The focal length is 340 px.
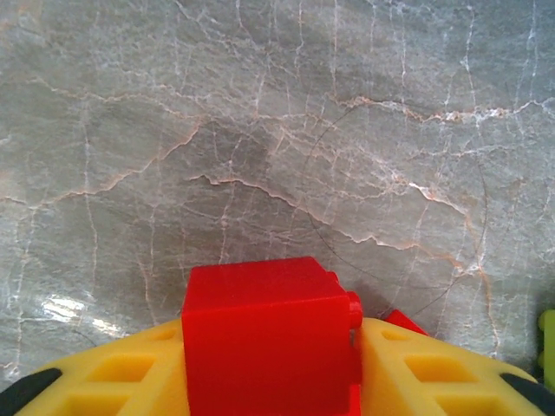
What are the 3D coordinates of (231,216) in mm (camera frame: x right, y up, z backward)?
(-13, -2, -104)

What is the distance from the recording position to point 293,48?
0.099 meters

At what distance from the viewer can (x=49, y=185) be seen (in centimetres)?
9.4

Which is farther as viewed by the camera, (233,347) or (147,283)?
(147,283)

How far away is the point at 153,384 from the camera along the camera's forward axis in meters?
0.060

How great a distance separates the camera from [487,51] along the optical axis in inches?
4.27

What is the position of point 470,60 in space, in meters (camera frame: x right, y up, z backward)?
(0.063, 0.048, -0.108)

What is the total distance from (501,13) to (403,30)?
34 millimetres

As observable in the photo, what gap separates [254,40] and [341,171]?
4.6 centimetres

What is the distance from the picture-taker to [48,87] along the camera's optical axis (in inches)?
3.57

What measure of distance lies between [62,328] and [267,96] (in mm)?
92

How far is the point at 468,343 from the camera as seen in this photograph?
0.407 ft

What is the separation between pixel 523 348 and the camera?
0.128m

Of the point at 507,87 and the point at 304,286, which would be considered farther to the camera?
the point at 507,87

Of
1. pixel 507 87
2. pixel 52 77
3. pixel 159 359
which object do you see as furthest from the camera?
pixel 507 87

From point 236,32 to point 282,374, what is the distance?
0.091 meters

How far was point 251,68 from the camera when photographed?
0.098m
